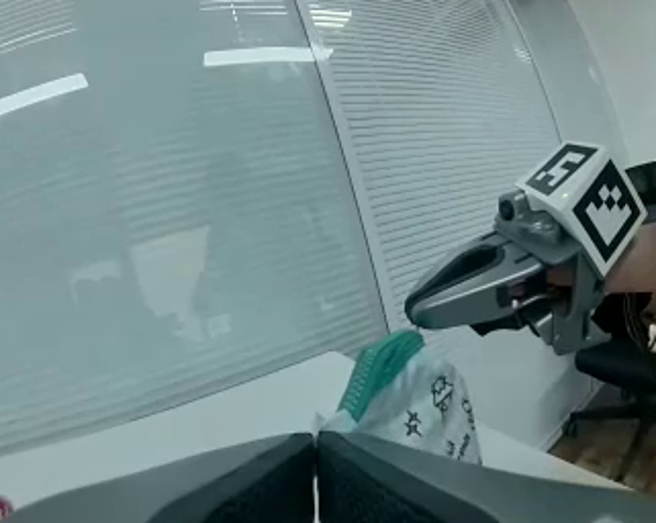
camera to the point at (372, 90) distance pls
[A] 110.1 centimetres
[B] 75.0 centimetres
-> B
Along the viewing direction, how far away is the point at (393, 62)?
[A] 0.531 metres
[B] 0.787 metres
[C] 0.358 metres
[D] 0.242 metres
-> B
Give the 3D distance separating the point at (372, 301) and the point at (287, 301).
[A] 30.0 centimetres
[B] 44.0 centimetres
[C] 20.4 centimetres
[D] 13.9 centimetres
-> C
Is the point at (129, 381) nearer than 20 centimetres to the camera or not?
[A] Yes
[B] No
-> B
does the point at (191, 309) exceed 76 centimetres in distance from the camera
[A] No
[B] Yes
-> A
